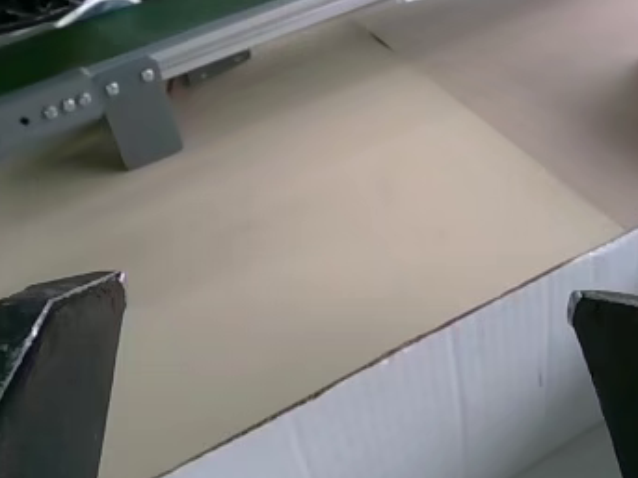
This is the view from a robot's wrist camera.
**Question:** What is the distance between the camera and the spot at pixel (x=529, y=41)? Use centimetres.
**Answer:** About 52.9 centimetres.

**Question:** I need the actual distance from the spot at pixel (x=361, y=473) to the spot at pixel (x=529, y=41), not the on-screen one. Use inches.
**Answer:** About 15.9 inches.

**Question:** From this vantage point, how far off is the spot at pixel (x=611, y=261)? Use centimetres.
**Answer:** About 22.1 centimetres.

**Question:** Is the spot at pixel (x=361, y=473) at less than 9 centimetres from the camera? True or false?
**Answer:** False.

